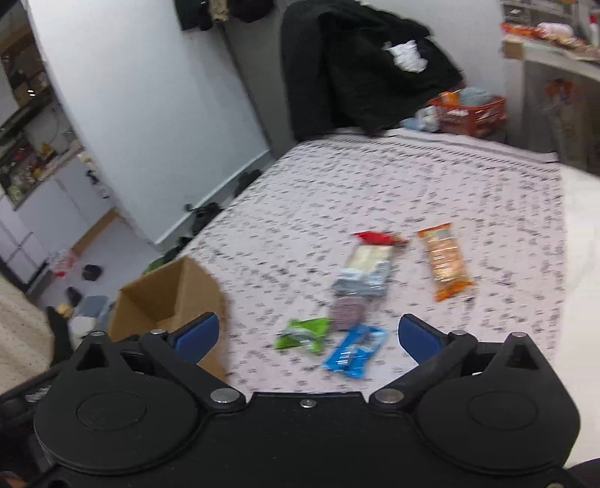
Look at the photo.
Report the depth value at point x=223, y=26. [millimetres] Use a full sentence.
Measured from the camera, point x=223, y=26 is 1120 millimetres away.

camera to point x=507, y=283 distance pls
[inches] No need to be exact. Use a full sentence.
The estimated depth of point x=507, y=283 from the camera is 10 inches.

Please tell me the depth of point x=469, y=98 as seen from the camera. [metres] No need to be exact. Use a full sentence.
Point x=469, y=98 is at a depth of 0.51 metres.

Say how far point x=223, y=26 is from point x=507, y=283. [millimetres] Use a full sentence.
Measured point to point, point x=223, y=26 and point x=507, y=283 are 1668 millimetres apart.

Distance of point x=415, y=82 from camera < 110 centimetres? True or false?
true

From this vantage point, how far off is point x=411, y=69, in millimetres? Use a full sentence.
Seen from the camera, point x=411, y=69 lies at a depth of 549 millimetres.

